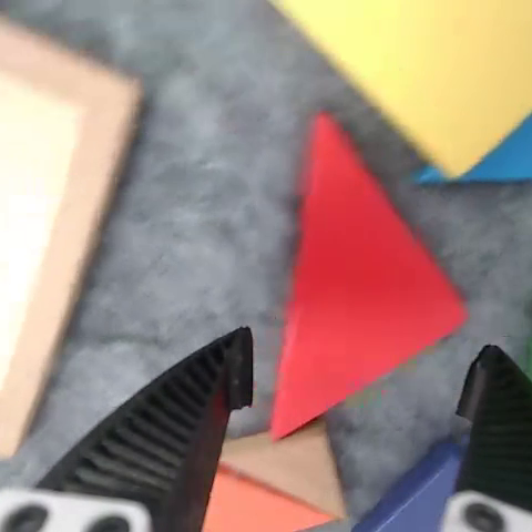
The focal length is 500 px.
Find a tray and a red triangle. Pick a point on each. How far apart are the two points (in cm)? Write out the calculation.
Tray: pixel (87, 237), depth ≈ 12.7 cm
Red triangle: pixel (357, 294), depth ≈ 13.4 cm
Offset across the image ≈ 7.1 cm
Depth offset = 13.4 − 12.7 = 0.7 cm
Straight-line distance = √(offset across the image² + depth offset²) = √(7.1² + 0.7²) = 7.1 cm
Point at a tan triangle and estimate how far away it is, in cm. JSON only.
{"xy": [293, 466], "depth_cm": 15.3}
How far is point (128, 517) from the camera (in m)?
0.070
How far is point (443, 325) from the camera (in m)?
0.137
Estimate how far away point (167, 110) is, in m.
0.125
